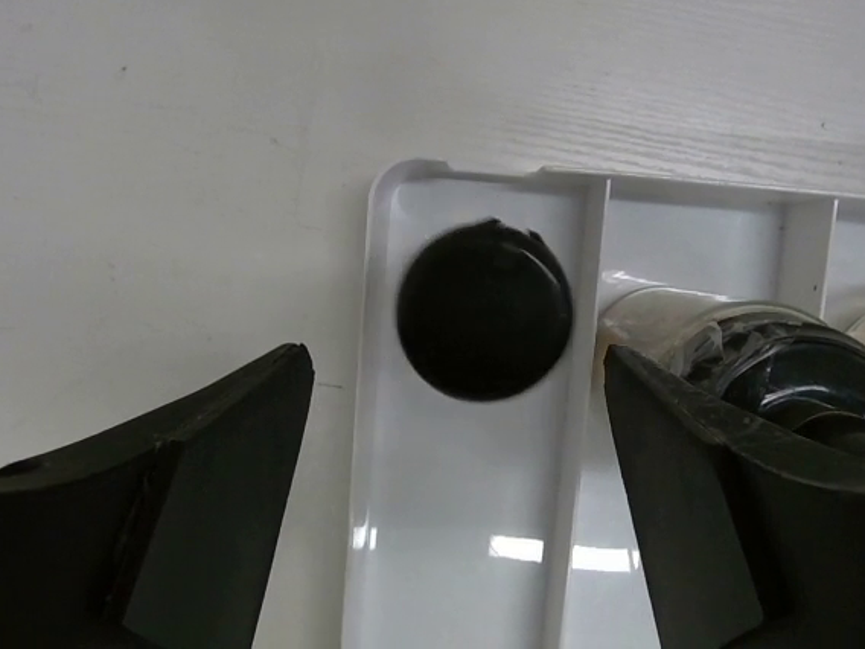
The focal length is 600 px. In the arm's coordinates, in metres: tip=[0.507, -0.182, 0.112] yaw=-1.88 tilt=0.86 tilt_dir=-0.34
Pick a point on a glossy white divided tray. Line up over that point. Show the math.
Glossy white divided tray: at (494, 541)
Spot straight below the gripper: (457, 325)
Error right in the picture ≈ 0.014 m
Error up in the picture ≈ -0.089 m
Picture right, in the arm's axes = (cos(yaw), sin(yaw)) = (cos(-1.88), sin(-1.88)) = (-0.304, -0.953)
Picture up, in the arm's axes = (-sin(yaw), cos(yaw)) = (0.953, -0.304)
Move = error right * picture right + error up * picture up = 0.014 * (-0.304, -0.953) + (-0.089) * (0.953, -0.304) = (-0.089, 0.014) m
Goal = tip + move = (0.507, -0.182) + (-0.089, 0.014) = (0.418, -0.168) m
Length of the move = sqrt((-0.089)^2 + 0.014^2) = 0.090 m
Lined up to begin with (within 0.02 m)? 0.090 >= 0.02, so no
